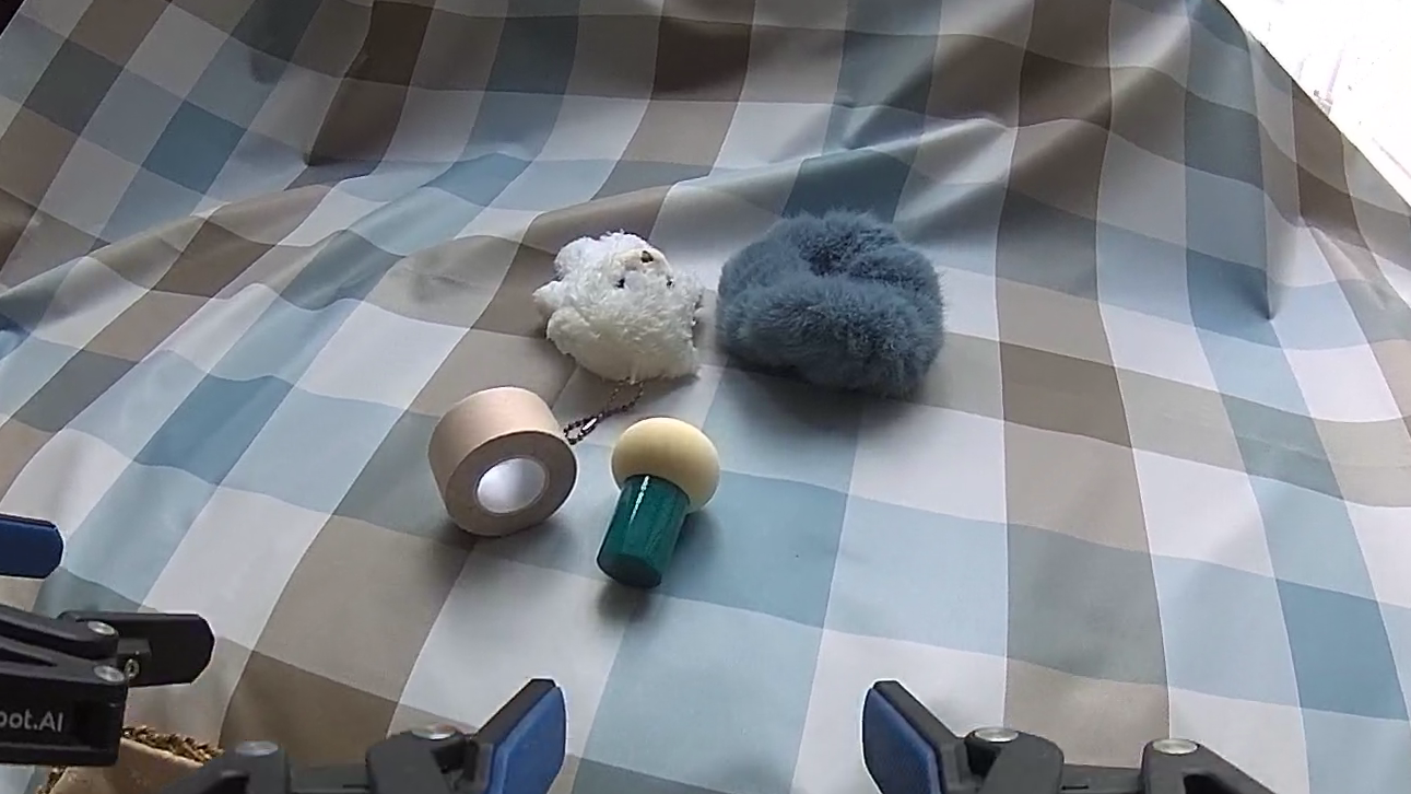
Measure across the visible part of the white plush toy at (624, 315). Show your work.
Physical size ≈ 5.8 cm
Opposite edges: (587, 371), (664, 255)
Size in the image = √((664 - 587)² + (371 - 255)²) = 139 px
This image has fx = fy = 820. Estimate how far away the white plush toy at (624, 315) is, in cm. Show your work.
Distance = focal length · physical size / size in the image = 820 · 5.8 / 139 = 34.2 cm
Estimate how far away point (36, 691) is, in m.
0.102
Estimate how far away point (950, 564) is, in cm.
28.1
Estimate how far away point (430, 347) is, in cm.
35.8
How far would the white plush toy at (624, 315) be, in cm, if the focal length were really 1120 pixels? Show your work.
Distance = focal length · physical size / size in the image = 1120 · 5.8 / 139 = 46.7 cm
